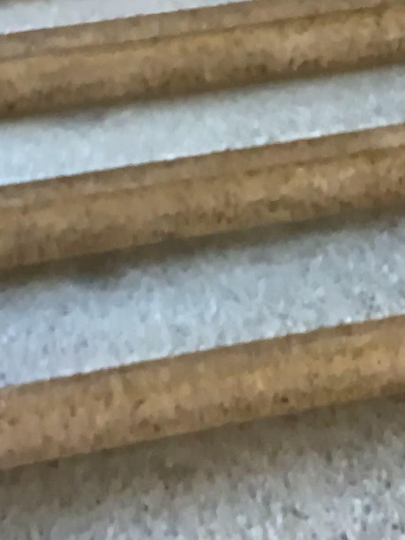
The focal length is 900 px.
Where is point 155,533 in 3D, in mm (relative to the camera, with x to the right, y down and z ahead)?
(-61, 337, 1193)

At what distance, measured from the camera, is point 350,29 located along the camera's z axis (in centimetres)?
169

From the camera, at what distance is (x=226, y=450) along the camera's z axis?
1.32m

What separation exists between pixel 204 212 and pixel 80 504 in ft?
1.71

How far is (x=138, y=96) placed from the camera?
1.72m

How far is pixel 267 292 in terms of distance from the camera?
4.43 feet

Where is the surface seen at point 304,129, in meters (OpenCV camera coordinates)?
(0.17, -0.23, 1.48)

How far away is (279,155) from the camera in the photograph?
4.85 feet

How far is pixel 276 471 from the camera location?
50.0 inches

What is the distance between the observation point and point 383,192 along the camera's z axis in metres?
1.55

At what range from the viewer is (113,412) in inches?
52.2

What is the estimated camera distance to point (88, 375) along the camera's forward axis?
1.28 metres

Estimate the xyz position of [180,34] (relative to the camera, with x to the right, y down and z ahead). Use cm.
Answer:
(-4, -44, 165)

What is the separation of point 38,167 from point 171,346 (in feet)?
1.30
